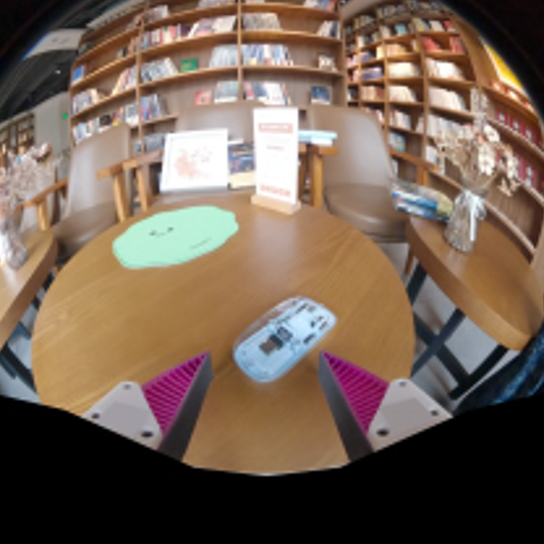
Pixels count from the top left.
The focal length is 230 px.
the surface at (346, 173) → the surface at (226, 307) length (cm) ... 100.0
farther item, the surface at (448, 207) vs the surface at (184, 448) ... surface at (448, 207)
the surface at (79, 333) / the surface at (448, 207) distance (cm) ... 83.4
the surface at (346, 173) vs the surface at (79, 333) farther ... surface at (346, 173)
